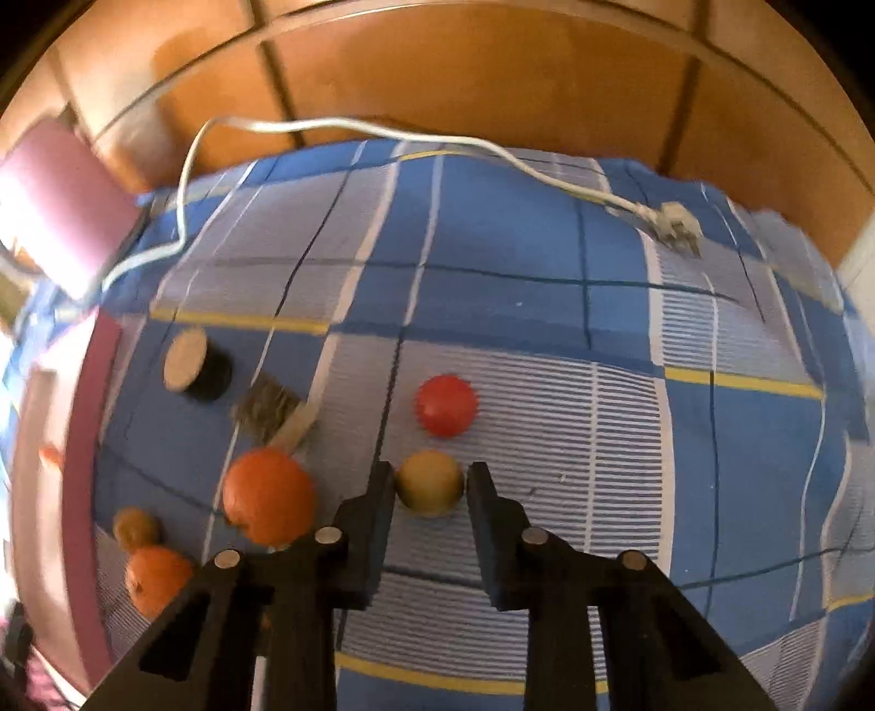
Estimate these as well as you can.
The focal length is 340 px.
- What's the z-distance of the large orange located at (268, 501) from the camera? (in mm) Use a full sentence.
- From where the picture was taken, the large orange located at (268, 501) is about 105 mm away.
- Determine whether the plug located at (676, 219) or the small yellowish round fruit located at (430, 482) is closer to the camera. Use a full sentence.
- Between the small yellowish round fruit located at (430, 482) and the plug located at (676, 219), the nearer to the camera turns out to be the small yellowish round fruit.
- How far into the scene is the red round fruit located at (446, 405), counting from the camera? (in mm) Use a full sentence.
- In camera coordinates, the red round fruit located at (446, 405) has a depth of 131 mm.
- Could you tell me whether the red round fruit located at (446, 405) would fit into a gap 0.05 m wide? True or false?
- True.
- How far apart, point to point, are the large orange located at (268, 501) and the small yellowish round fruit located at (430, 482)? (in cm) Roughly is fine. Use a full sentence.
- A string stretched from the large orange located at (268, 501) to the small yellowish round fruit located at (430, 482) would measure 6 cm.
